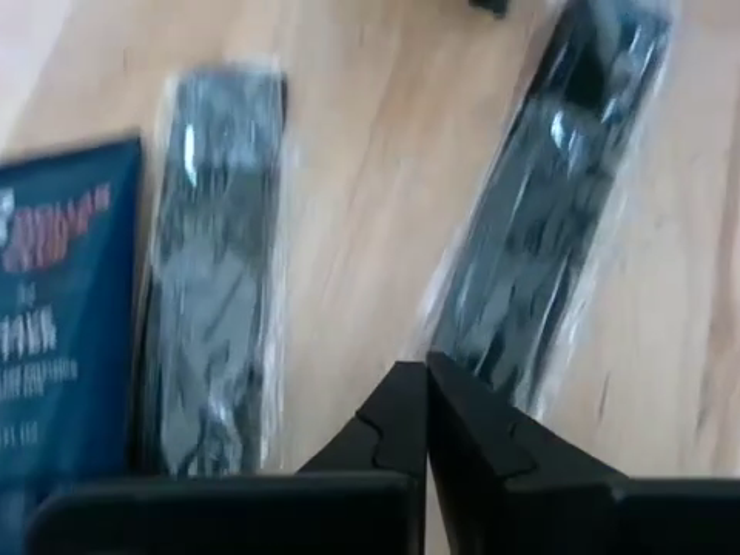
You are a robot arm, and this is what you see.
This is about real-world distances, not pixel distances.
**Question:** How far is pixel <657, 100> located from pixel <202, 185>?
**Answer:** approx. 11.6 centimetres

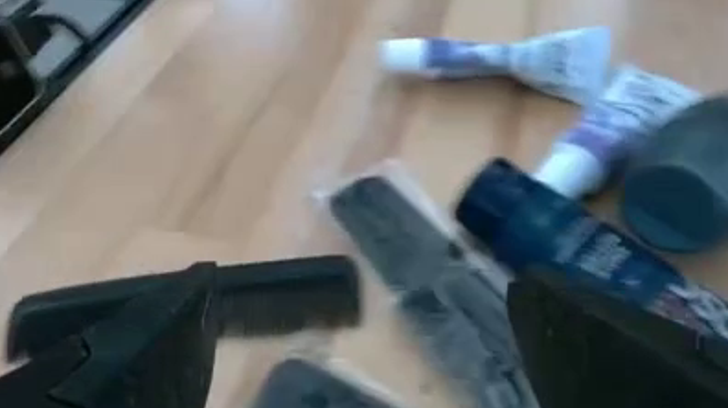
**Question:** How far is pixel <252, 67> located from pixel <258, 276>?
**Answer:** approx. 13.9 centimetres

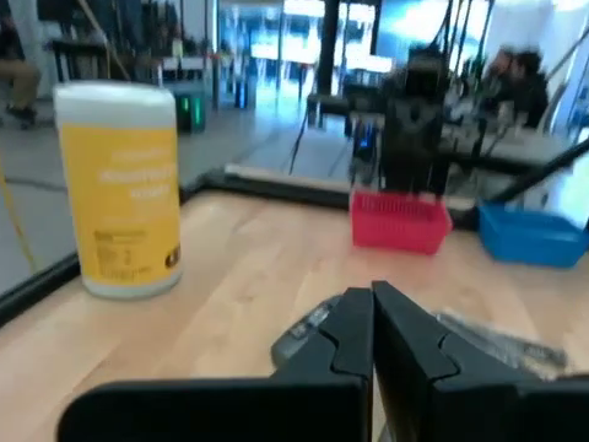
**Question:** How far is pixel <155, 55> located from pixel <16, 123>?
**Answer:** approx. 160.9 centimetres

